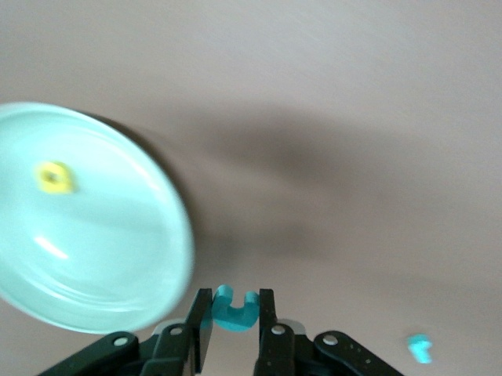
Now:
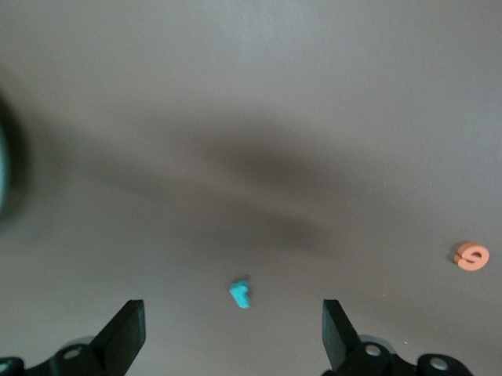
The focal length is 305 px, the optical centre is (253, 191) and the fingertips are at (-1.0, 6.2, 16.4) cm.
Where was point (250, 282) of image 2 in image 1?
[428, 335]
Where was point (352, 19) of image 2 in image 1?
out of view
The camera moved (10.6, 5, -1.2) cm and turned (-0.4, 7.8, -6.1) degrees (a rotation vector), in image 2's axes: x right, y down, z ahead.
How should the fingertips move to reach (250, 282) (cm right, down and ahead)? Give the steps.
In image 1: (428, 335)
Lens distortion: small
With the camera's turn undone = (428, 335) rotated by (0.4, -7.8, 6.1) degrees = (361, 338)
Disparity in x = 361 - 250 = 111 px
Pixels from centre = 361 - 253 = 108 px
Depth = (focal length * move right - pixels from centre * move ahead) / disparity = (305 * 10.6 - 108 * (-1.2)) / 111 = (3233 - (-129.6)) / 111 = 3362.6 / 111 = 30.3 cm
Right of the camera = (x - centre x) * depth / focal length = (250 - 253) * 30.3 / 305 = -0.3 cm
Down from the camera = (y - centre y) * depth / focal length = (282 - 191) * 30.3 / 305 = 9.0 cm
Offset = (right, down, depth) - fingertips = (-0.3, 9.0, 30.3) - (-1.0, 6.2, 16.4) = (0.7, 2.8, 13.9) cm
Between the fingers? no
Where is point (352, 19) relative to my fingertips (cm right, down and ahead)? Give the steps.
In image 1: out of view, so can't triangulate
Depth ≈ 21.4 cm
Right of the camera = (x - centre x) * depth / focal length = (352 - 253) * 21.4 / 305 = 6.9 cm
Down from the camera = (y - centre y) * depth / focal length = (19 - 191) * 21.4 / 305 = -12.1 cm
Offset = (right, down, depth) - fingertips = (6.9, -12.1, 21.4) - (-1.0, 6.2, 16.4) = (7.9, -18.3, 5.0) cm
Between the fingers? no
